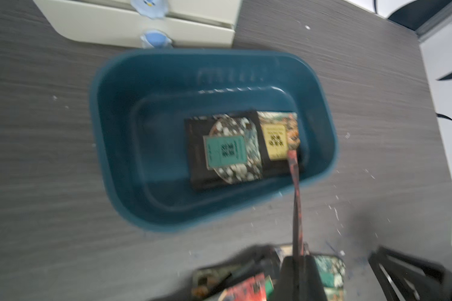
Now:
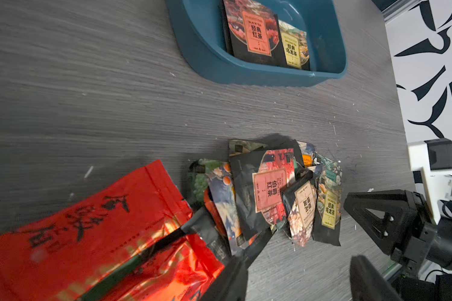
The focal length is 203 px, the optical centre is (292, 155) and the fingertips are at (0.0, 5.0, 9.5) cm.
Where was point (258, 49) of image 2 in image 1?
[229, 167]
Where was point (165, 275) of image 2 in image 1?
out of view
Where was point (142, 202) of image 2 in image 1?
out of view
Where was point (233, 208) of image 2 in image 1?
out of view
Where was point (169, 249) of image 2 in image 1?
out of view
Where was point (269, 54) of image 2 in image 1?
[244, 163]
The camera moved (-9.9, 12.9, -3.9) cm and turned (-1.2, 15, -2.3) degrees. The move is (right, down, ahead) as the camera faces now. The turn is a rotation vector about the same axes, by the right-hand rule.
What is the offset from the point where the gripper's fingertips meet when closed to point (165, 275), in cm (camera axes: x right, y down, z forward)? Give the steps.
Match in image 1: out of view, so can't triangulate
Depth ≈ 15.0 cm
Right of the camera ≈ -9.5 cm
Down from the camera ≈ 8.4 cm
From the fingertips = (right, down, depth) - fingertips = (-9.5, 8.4, 15.0) - (0.0, 5.0, 9.5) = (-9.5, 3.4, 5.5) cm
Would the fingertips close on that exact spot? no
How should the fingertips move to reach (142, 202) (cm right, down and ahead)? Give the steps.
Match in image 1: out of view, so can't triangulate
Depth ≈ 15.4 cm
Right of the camera ≈ -11.4 cm
Down from the camera ≈ 3.4 cm
From the fingertips = (right, down, depth) - fingertips = (-11.4, 3.4, 15.4) - (0.0, 5.0, 9.5) = (-11.4, -1.6, 5.9) cm
Would the fingertips close on that exact spot? no
